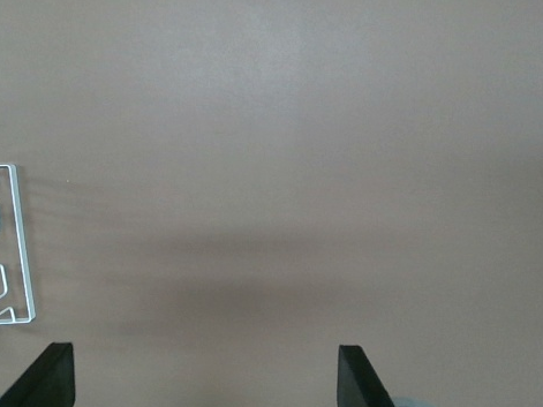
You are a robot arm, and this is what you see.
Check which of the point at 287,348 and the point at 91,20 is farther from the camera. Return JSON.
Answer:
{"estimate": "point at 287,348"}
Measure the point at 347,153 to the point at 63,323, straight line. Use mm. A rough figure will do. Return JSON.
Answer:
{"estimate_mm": 467}
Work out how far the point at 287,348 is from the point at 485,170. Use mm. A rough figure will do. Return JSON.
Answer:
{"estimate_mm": 363}
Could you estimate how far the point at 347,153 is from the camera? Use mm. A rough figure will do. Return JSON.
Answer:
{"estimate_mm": 600}
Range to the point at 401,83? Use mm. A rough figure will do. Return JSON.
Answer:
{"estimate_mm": 587}
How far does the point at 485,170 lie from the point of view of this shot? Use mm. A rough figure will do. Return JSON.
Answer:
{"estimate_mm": 610}
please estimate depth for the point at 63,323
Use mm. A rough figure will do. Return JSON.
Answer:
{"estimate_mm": 629}
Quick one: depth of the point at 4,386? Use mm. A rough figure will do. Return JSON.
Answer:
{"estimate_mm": 642}
